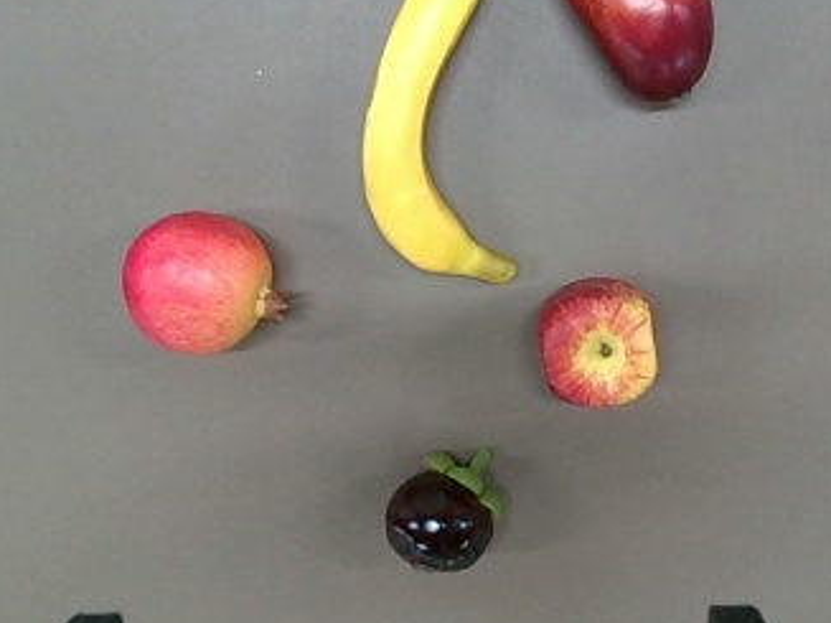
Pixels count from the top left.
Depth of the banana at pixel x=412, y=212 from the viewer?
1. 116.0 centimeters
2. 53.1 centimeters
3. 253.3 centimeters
2. 53.1 centimeters
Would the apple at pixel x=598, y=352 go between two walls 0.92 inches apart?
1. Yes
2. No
2. No
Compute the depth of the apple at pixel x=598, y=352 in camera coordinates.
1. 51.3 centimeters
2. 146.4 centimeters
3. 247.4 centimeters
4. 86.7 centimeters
1. 51.3 centimeters
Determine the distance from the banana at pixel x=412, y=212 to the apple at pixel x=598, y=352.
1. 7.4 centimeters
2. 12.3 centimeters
2. 12.3 centimeters
